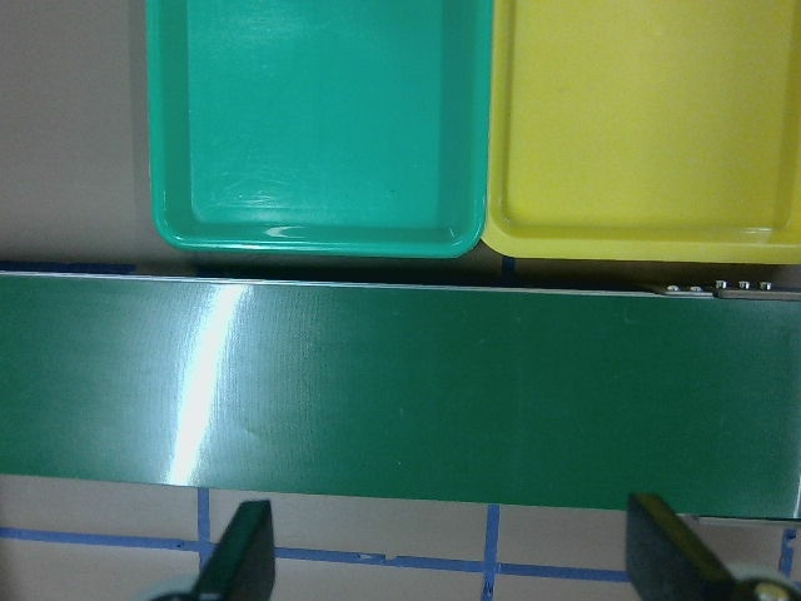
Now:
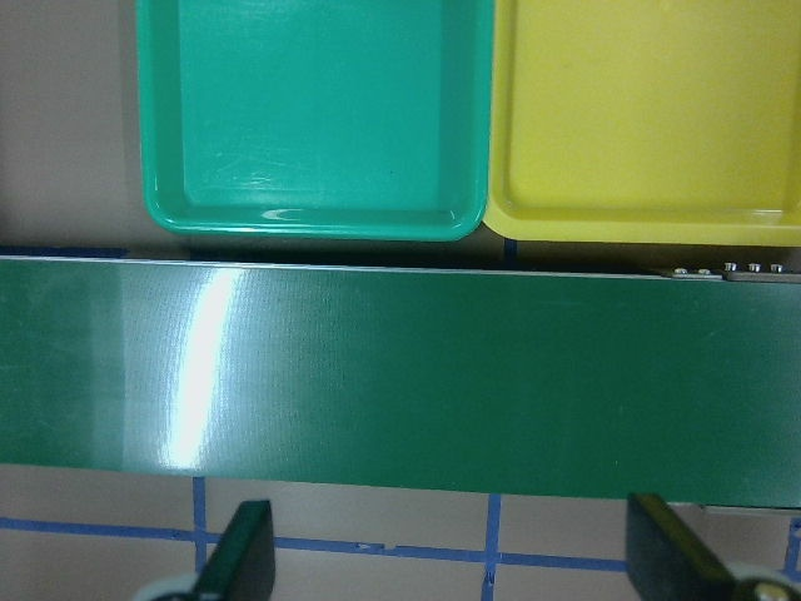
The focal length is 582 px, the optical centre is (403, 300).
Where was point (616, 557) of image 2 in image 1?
[613, 568]
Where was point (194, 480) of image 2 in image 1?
[198, 491]
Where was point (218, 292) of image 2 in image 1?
[223, 307]
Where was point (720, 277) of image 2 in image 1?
[711, 294]
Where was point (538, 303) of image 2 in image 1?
[535, 319]
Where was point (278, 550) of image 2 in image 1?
[279, 559]
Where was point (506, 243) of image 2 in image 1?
[504, 260]
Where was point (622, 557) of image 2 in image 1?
[621, 565]
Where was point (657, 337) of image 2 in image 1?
[651, 352]
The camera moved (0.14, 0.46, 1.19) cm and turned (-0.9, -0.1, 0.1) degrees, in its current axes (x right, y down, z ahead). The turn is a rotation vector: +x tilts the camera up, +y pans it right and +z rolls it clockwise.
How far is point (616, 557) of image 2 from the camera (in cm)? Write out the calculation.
Same point in image 1: (613, 568)
Lens distortion: small
With the camera's turn undone = (613, 568) rotated by (0.9, 0.1, -0.1) degrees = (613, 557)
Shift in x = 613 − 616 = -3 px, too small to triangulate
Estimated depth ≈ 47.3 cm
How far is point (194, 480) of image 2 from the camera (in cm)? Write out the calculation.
Same point in image 1: (198, 491)
Lens distortion: small
With the camera's turn undone = (198, 491) rotated by (0.9, 0.1, -0.1) degrees = (200, 481)
Shift in x = 200 − 194 = 6 px, too small to triangulate
Estimated depth ≈ 48.6 cm
